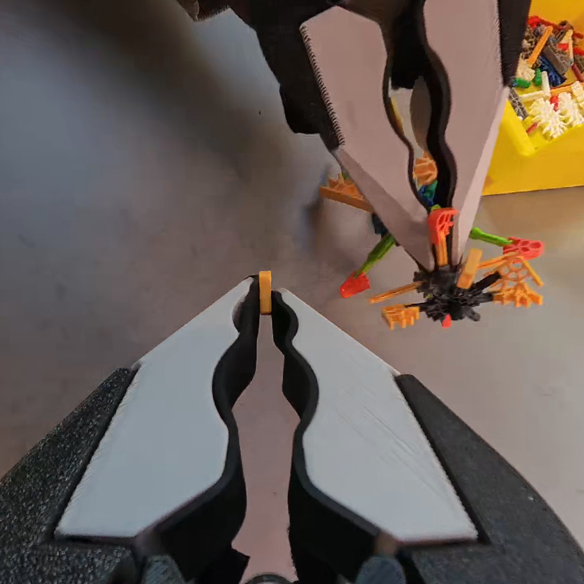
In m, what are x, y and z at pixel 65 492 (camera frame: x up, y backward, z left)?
(-0.033, -0.065, 0.037)

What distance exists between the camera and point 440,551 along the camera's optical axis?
0.060 metres

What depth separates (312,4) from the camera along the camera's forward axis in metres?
0.152

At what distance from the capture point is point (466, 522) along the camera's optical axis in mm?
64

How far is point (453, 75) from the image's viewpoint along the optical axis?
15.8 cm

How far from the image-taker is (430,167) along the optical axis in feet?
0.714

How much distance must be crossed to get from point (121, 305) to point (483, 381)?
20.4 centimetres

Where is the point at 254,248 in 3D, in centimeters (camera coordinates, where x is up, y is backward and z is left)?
(2.1, -22.4, 2.0)

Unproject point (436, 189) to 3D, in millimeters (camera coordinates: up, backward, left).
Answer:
(39, -177, -56)

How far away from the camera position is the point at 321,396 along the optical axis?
0.089 m

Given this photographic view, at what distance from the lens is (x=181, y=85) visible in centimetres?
24.9

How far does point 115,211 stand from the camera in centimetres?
19.9

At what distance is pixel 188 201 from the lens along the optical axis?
219mm
